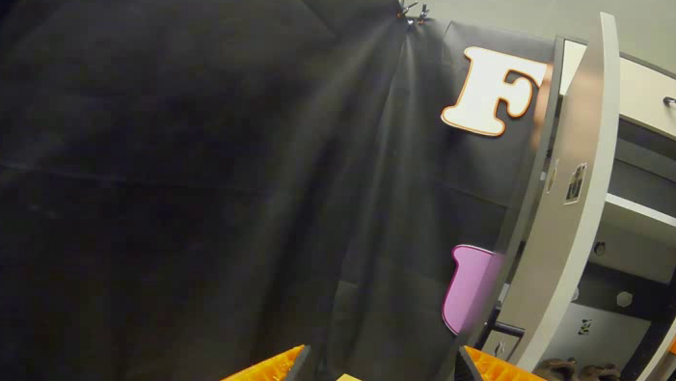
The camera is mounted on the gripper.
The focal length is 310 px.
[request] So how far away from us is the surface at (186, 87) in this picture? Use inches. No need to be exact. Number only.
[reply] 13
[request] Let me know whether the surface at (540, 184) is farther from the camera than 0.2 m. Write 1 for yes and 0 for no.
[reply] 1
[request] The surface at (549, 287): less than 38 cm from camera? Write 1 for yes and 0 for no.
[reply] 1
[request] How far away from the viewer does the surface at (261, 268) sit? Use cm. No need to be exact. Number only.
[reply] 57
